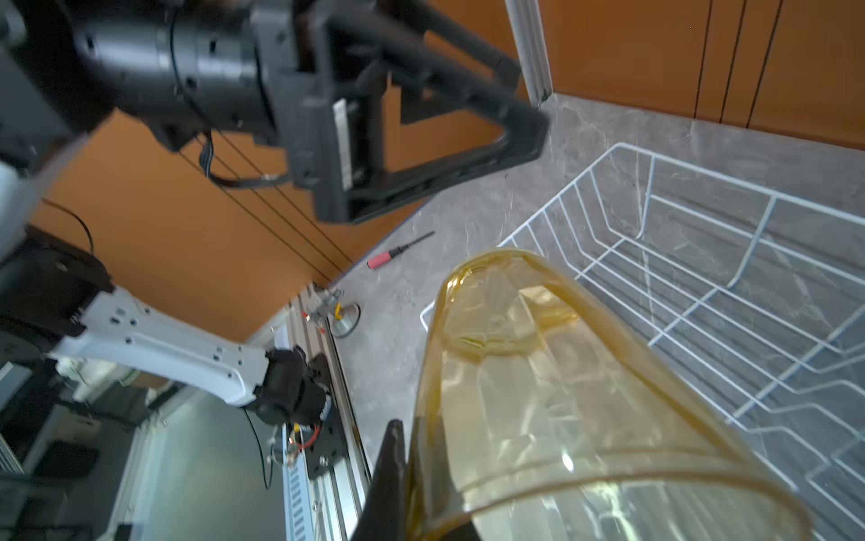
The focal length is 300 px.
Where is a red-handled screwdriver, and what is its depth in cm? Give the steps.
Position in the image: (383, 258)
Edge pixels: (368, 266), (433, 233)
Size in pixels = sqrt((433 - 368)**2 + (266 - 233)**2) = 73 px
Physical size ~ 15.7 cm
Depth = focal length * physical size / size in pixels = 300 * 15.7 / 73 = 64.5 cm
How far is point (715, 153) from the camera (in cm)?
42.5
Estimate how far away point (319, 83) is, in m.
0.093
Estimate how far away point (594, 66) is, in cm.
60.3
